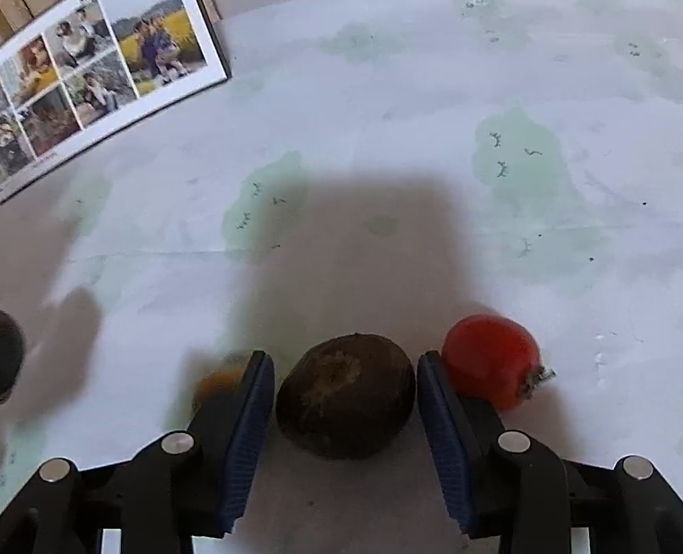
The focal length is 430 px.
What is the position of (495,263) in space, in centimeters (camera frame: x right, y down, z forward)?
(5.6, -0.5, 14.8)

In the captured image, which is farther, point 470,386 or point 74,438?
point 74,438

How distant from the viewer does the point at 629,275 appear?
0.128m

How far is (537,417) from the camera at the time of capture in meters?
0.112

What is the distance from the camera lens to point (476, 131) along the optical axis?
19.5 centimetres

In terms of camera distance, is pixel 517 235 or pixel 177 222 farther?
pixel 177 222

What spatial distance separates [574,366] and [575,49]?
22.4 cm

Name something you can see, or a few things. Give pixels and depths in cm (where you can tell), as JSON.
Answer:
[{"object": "red fruit", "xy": [493, 359], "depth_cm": 10.5}, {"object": "yellow fruit", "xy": [223, 382]}]

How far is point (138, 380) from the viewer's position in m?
0.160

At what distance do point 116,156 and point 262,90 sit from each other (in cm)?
13.1

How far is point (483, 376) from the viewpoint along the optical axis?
0.344 ft

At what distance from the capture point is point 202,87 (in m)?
0.321

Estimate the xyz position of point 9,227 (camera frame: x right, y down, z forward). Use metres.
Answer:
(-0.304, -0.042, 0.299)

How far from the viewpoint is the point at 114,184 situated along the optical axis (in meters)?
0.270

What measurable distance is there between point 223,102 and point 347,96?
106 mm

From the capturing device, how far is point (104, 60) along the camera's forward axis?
292 millimetres

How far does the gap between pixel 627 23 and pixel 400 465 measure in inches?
13.72

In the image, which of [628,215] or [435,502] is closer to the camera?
[435,502]
